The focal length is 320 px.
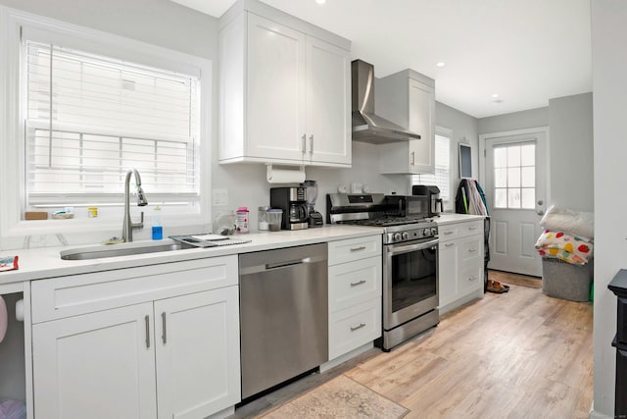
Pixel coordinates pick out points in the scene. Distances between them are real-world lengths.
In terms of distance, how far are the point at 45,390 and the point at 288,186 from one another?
6.18 feet

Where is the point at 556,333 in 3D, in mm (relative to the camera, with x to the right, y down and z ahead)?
(2187, 1109, 2883)

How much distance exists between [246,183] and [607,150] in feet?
7.33

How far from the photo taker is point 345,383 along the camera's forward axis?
6.97 ft

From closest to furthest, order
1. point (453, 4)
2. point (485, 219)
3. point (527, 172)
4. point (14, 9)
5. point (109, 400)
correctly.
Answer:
point (109, 400), point (14, 9), point (453, 4), point (485, 219), point (527, 172)

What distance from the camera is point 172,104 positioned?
223 cm

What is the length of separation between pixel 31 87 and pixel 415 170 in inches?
130

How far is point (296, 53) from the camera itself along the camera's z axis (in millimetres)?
2412

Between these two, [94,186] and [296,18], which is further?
[296,18]

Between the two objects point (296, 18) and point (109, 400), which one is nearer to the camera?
point (109, 400)

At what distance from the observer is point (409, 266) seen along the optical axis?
2.76 metres

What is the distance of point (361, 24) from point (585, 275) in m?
3.73

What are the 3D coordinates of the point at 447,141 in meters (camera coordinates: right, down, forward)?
(2.03, -1.02, 4.86)

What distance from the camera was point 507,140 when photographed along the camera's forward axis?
520 cm

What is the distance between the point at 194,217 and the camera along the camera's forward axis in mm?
2275

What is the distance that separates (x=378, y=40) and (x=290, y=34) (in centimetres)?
89

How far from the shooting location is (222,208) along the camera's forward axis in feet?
7.88

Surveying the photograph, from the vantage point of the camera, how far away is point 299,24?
95.1 inches

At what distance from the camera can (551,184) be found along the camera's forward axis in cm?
448

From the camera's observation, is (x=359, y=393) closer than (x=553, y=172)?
Yes

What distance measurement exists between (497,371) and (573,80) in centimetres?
354

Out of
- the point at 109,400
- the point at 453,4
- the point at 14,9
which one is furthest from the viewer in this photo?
the point at 453,4

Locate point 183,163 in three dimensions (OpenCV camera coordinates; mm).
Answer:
(-929, -330, 2297)
